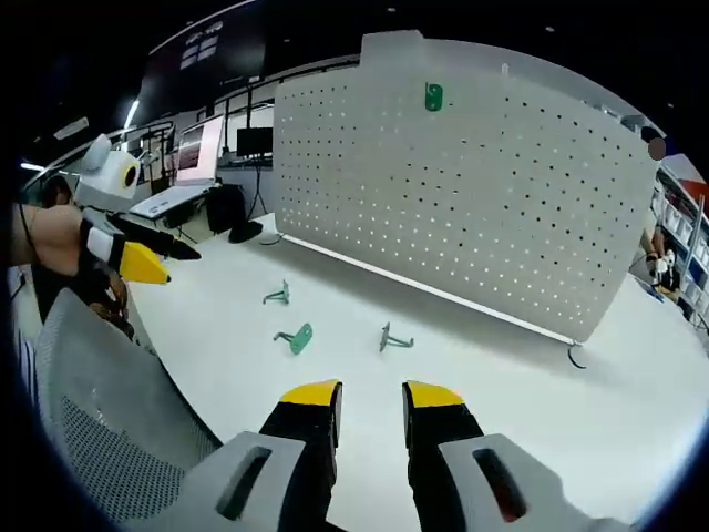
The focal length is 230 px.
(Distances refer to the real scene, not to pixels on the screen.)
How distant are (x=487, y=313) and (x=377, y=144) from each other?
0.332 metres

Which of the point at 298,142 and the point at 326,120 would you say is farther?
the point at 298,142

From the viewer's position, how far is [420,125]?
0.286 m

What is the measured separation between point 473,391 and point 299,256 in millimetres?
400

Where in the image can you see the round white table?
(554, 410)

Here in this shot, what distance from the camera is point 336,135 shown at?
358 millimetres

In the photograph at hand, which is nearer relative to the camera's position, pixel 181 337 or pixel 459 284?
pixel 181 337

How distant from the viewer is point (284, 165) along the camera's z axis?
44.6 cm

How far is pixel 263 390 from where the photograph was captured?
214 mm

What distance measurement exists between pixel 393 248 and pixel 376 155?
0.161m

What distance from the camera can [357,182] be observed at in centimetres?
38.0

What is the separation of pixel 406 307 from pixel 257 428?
27.2cm

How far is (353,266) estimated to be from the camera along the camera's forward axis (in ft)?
1.488

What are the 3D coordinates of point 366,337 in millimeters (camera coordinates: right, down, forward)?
(-3, 86, 302)

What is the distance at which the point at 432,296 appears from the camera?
1.288 feet

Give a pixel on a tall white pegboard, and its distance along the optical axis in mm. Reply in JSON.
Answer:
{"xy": [476, 200], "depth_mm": 296}

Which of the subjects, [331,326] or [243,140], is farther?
[243,140]

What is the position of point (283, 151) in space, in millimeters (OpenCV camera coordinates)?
(-184, -259, 430)

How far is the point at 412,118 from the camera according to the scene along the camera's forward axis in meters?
0.285
